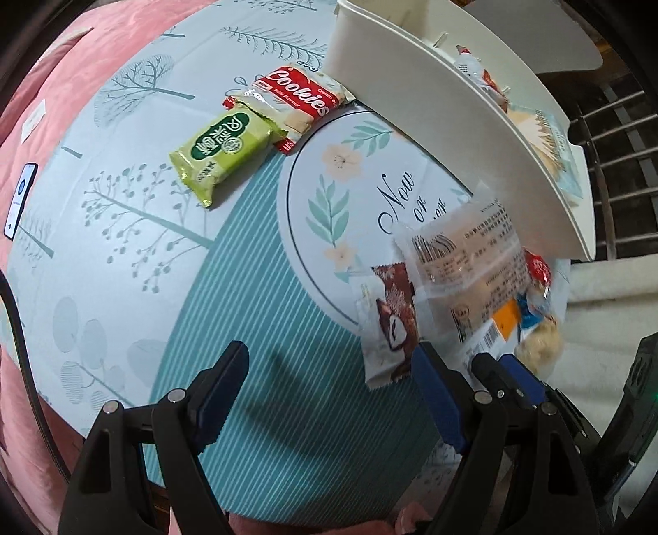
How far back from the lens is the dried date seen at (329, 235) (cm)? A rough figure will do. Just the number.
not in frame
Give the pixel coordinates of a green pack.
(222, 152)
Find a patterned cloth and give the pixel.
(136, 214)
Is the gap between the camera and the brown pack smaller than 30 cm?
yes
